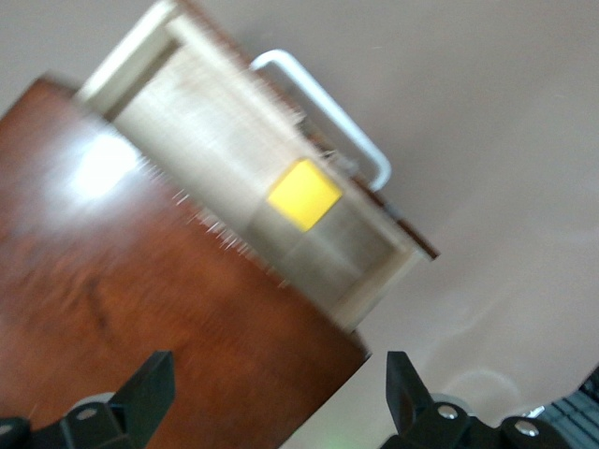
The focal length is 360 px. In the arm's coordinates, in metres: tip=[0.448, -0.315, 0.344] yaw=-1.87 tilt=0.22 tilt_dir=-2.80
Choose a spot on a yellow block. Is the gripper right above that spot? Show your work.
Yellow block: pixel (304, 192)
Going straight down, the gripper lands at: (266, 259)
Offset right in the picture: about 0.038 m
Offset up in the picture: about 0.048 m
Picture right, in the arm's axes = (cos(yaw), sin(yaw)) = (cos(-1.87), sin(-1.87)) = (-0.295, -0.956)
Picture up, in the arm's axes = (-sin(yaw), cos(yaw)) = (0.956, -0.295)
Move = offset right * picture right + offset up * picture up = 0.038 * (-0.295, -0.956) + 0.048 * (0.956, -0.295) = (0.035, -0.050) m
New position = tip + move = (0.448, -0.315) + (0.035, -0.050) = (0.483, -0.365) m
Length of the move = sqrt(0.035^2 + (-0.050)^2) = 0.061 m
Lined up (within 0.02 m)? 0.061 >= 0.02, so no
